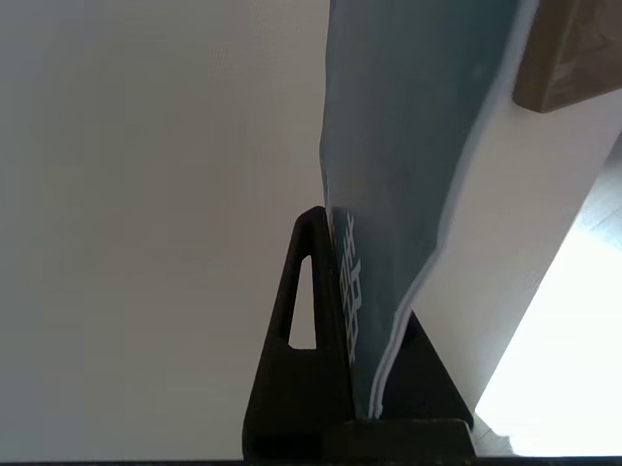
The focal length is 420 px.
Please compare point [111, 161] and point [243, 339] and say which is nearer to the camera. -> point [111, 161]
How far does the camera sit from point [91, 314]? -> 24.4 cm
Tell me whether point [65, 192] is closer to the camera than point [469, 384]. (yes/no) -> yes
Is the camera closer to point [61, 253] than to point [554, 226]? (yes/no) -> yes
